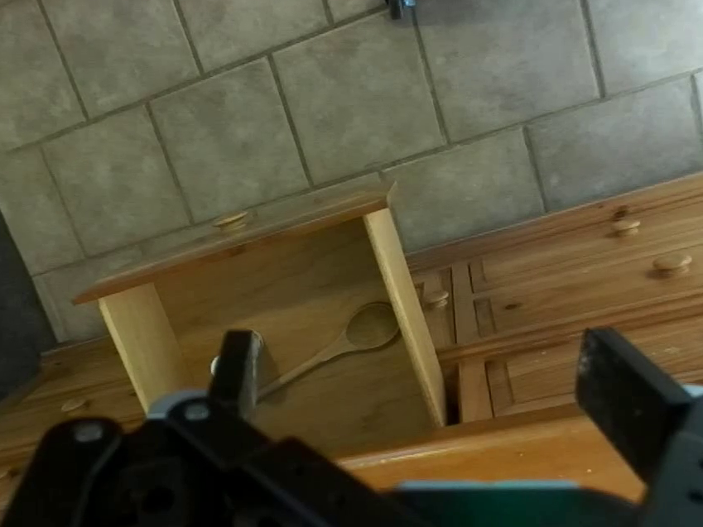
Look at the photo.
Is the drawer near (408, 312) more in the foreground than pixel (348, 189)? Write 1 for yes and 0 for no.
1
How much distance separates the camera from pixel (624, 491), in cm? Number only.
52.2
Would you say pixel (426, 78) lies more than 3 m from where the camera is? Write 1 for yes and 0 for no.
0
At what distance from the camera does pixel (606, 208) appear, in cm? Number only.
123.0
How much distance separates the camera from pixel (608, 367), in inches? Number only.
5.9
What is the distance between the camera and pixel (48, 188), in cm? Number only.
147.3
